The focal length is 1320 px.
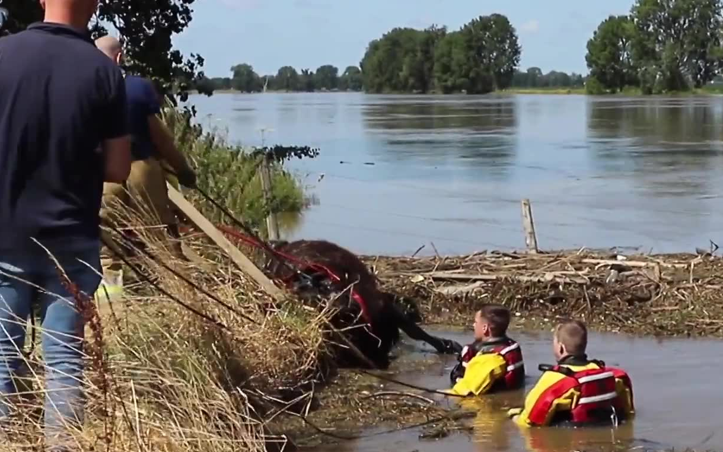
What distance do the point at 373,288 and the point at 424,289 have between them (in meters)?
2.07

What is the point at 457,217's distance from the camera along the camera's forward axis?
2233 cm

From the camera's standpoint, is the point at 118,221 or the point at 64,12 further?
the point at 118,221

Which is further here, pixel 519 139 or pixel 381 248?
pixel 519 139

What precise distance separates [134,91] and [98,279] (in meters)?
2.36

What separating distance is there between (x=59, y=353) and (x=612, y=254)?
29.0 feet

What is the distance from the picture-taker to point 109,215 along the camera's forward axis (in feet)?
22.5

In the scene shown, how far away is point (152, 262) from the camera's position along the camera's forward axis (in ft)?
21.9

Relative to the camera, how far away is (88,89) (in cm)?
434

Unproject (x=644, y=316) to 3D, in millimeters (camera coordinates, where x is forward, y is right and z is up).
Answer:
(10474, 2237, -716)

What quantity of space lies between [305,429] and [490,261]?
5.27 metres

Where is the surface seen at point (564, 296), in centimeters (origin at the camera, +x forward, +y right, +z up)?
(1083, 166, -58)

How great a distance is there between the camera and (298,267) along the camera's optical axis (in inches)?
343

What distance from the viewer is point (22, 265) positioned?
4.40 meters

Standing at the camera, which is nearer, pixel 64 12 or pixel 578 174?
pixel 64 12

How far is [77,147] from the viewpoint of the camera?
172 inches

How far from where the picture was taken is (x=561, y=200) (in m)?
26.3

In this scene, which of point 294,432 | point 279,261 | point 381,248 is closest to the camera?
point 294,432

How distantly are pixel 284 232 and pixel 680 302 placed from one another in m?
10.8

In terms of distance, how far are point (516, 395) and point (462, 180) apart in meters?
22.7

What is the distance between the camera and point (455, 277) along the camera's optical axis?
440 inches

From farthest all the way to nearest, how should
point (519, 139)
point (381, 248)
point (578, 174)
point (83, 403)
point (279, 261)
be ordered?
point (519, 139) → point (578, 174) → point (381, 248) → point (279, 261) → point (83, 403)

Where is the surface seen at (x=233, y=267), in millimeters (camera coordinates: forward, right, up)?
(7855, -766, -250)
